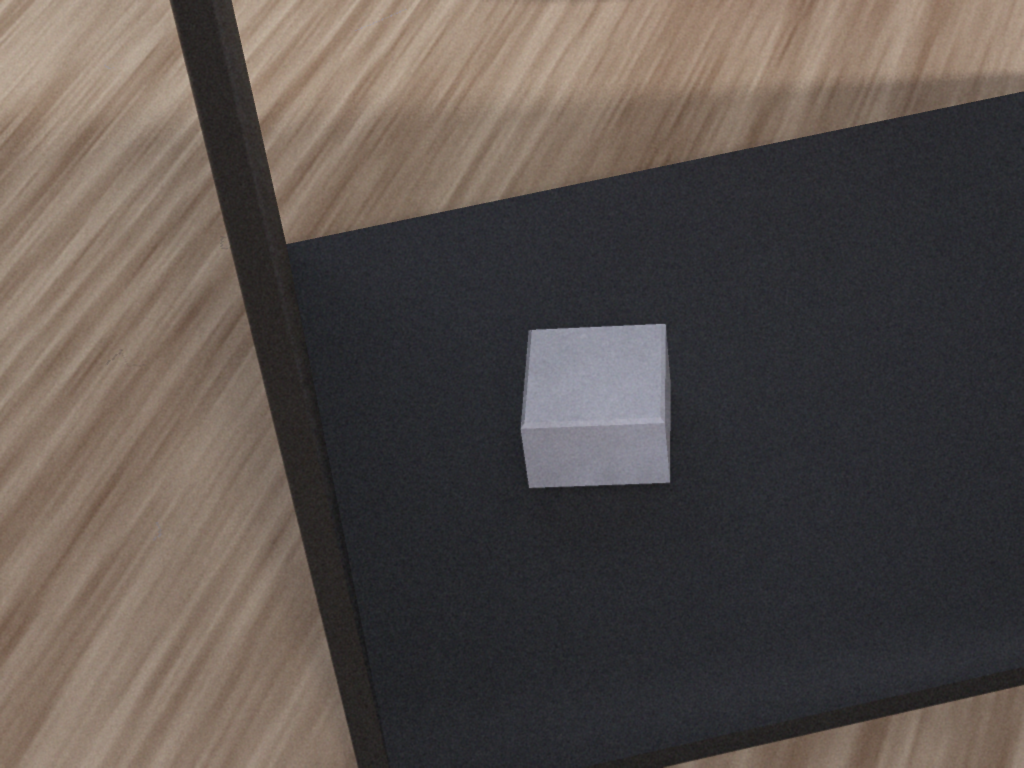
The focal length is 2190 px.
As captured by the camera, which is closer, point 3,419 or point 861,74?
point 3,419

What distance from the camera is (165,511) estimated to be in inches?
17.92

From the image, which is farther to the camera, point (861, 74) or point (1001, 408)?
point (861, 74)

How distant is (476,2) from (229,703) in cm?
24.6

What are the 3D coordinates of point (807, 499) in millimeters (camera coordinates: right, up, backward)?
(58, -23, -430)

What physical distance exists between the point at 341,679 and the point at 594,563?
3.11 inches

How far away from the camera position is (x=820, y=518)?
0.426 metres

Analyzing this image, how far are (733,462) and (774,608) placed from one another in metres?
0.041

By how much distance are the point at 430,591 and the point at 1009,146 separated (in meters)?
0.184

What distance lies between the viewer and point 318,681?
0.415 metres

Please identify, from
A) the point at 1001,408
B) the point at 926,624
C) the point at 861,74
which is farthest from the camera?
the point at 861,74

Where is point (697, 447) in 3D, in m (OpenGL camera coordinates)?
(0.038, -0.013, -0.445)

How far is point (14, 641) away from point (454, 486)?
0.092 meters

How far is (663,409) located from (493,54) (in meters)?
0.173

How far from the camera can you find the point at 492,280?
49.3 centimetres

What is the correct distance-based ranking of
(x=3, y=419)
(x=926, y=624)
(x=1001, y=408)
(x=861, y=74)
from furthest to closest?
(x=861, y=74)
(x=3, y=419)
(x=1001, y=408)
(x=926, y=624)

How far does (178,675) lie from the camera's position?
0.420m

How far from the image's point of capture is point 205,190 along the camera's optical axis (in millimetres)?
540

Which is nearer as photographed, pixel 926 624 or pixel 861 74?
pixel 926 624

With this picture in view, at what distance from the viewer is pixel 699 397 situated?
0.456 m

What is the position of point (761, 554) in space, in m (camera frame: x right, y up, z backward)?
(0.048, -0.033, -0.421)

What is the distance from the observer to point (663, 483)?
1.437 feet

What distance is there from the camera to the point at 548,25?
57.9 cm
